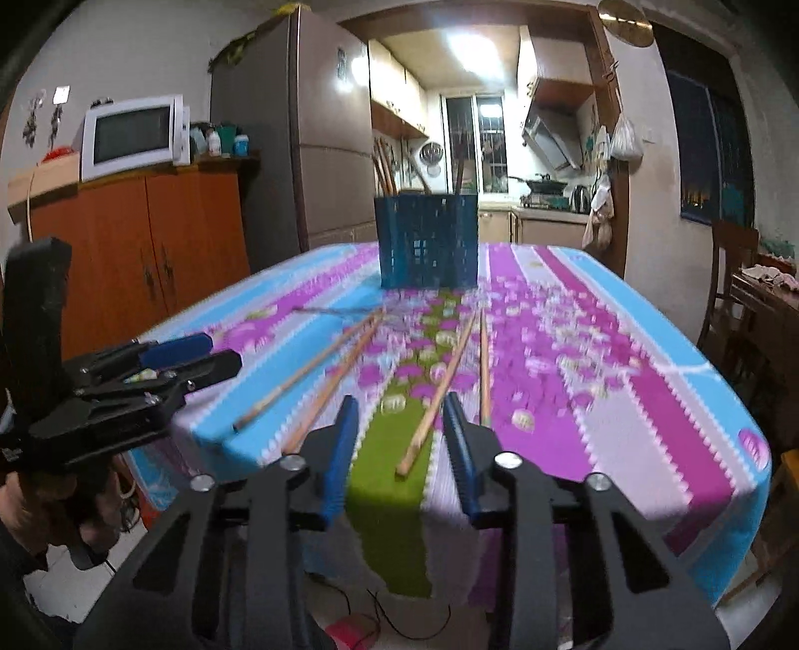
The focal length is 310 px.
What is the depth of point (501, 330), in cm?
30.7
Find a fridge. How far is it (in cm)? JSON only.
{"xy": [329, 145], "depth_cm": 104.4}
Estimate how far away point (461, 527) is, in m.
0.125
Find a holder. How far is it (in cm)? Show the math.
Position in the image: (427, 243)
Endpoints: (378, 241), (478, 241)
Span in the image = 478 − 378 = 100 px
Real span ≈ 14.3 cm
Distance = focal length × real span ÷ span in the image = 310 × 14.3 ÷ 100 = 44.3 cm
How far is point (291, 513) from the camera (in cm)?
6.2
